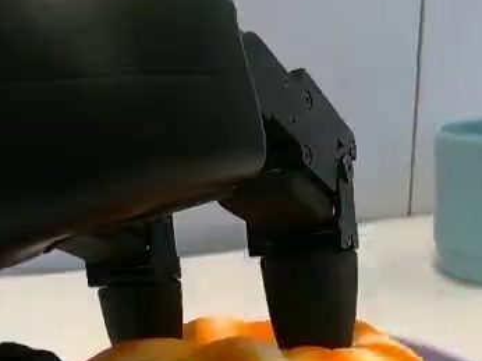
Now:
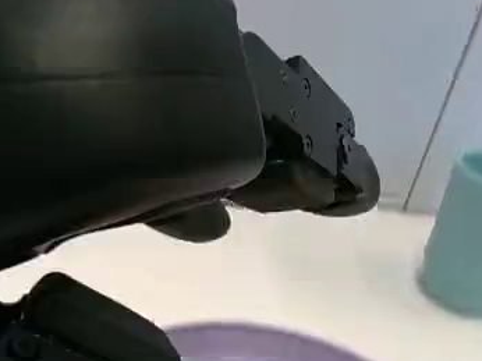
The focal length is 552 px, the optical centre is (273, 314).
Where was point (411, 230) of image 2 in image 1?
[417, 228]
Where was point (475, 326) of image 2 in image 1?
out of view
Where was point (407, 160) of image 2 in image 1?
[397, 164]
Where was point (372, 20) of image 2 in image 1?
[322, 37]
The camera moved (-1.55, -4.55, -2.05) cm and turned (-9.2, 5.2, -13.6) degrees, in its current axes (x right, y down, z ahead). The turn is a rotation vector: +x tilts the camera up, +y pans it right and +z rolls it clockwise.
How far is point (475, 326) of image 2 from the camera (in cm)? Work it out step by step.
In image 1: out of view, so can't triangulate
Depth by eye ~ 37.7 cm
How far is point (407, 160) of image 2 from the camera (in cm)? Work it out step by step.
In image 1: (397, 164)
Lens distortion: small
Without the rotation = (397, 164) rotated by (9.2, -5.2, 13.6) degrees = (394, 98)
Shift in y = 98 - 160 = -62 px
Pixels from centre = 98 - 314 = -216 px
Depth = (focal length * move down - pixels from centre * move ahead) / shift = (552 * (-4.55) - (-216) * (-2.05)) / (-62) = (-2511.6 - 442.8) / (-62) = -2954.4 / (-62) = 47.7 cm
